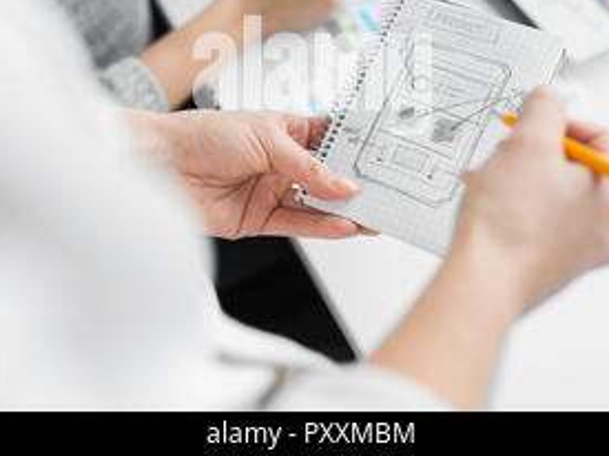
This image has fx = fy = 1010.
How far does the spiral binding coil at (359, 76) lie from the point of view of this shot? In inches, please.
Close to 25.4in.
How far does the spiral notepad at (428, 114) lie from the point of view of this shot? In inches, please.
Close to 24.5in.
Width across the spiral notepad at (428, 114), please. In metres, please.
Roughly 0.097m.
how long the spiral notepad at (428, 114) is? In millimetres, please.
Around 150mm long.
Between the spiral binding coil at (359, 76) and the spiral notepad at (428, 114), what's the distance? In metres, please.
They're about 0.053m apart.
